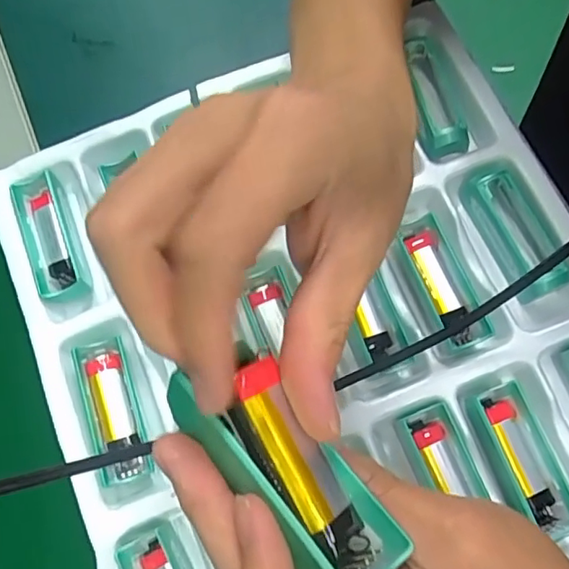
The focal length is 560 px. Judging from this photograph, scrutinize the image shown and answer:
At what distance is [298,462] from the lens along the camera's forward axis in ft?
0.50

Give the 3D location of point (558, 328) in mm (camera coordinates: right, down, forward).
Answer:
(150, 24, 307)

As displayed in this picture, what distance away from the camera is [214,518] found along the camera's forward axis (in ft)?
0.51

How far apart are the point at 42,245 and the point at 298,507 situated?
10.38 inches

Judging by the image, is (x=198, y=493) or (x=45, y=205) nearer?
(x=198, y=493)

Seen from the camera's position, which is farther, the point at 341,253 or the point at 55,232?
the point at 55,232

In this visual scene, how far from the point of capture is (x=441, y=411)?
0.30 m

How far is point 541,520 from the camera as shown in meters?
0.29

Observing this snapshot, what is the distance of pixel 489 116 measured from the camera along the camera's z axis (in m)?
0.34

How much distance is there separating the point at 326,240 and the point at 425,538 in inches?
3.47

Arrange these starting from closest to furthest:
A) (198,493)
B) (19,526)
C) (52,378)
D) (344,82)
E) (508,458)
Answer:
(198,493) < (344,82) < (508,458) < (52,378) < (19,526)

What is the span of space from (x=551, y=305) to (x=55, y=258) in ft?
0.97

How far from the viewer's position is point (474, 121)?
342 millimetres

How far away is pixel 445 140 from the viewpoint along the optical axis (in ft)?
1.11

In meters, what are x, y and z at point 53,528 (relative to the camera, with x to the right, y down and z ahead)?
(-0.248, 0.263, 0.616)

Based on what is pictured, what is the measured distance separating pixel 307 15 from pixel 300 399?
0.648ft

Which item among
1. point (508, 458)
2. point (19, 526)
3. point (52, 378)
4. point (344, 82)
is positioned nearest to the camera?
point (344, 82)

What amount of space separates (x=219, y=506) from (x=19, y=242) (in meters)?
0.25

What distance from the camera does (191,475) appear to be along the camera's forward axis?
161 mm

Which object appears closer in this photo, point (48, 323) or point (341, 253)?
point (341, 253)

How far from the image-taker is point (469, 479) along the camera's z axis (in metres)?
0.30

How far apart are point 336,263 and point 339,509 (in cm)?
6.8

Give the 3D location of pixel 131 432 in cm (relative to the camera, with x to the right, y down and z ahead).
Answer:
(-8.6, 8.3, 32.0)
